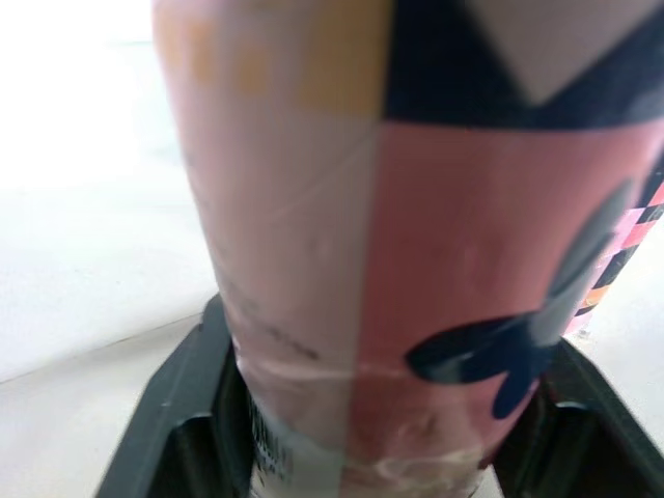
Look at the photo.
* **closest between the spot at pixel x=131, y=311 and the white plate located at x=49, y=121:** White plate not visible
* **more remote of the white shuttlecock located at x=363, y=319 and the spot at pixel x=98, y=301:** No white shuttlecock in this image
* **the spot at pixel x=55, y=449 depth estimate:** 0.095 metres
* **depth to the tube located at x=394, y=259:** 0.048 metres
